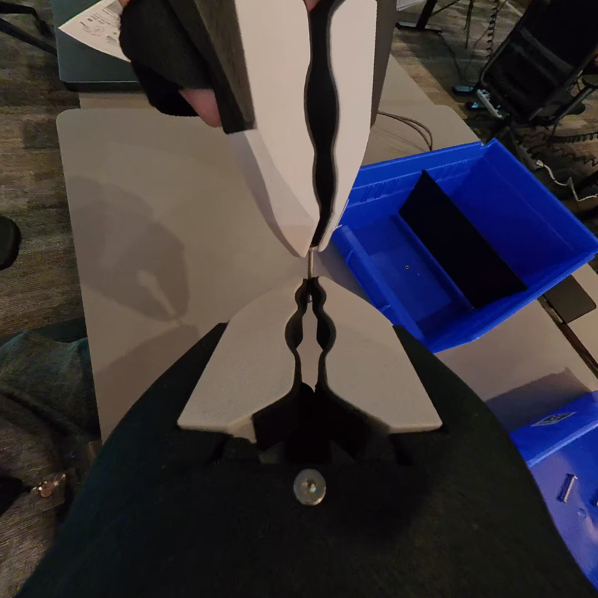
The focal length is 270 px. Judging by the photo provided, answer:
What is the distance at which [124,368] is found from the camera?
0.868ft

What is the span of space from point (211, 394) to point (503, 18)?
5.810m

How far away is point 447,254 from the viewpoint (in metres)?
0.377

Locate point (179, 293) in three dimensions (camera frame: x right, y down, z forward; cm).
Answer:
(-13.0, -0.7, 30.6)

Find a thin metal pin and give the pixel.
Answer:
[311, 262]

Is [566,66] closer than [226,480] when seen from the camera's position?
No

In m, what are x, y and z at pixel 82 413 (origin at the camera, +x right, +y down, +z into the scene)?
(-0.250, 0.133, 0.330)

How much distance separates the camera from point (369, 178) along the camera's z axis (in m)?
0.320

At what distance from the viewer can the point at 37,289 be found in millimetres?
963

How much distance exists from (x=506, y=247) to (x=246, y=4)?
492 millimetres

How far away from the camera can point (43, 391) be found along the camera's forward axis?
33.1cm

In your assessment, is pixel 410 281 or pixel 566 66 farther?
pixel 566 66

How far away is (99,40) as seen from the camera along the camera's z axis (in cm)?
47.7

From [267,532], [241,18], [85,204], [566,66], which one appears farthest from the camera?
[566,66]

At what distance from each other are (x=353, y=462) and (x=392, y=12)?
0.312 meters

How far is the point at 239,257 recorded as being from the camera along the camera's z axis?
34.1cm

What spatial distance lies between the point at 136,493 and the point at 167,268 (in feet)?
0.973

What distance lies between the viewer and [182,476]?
0.053 metres
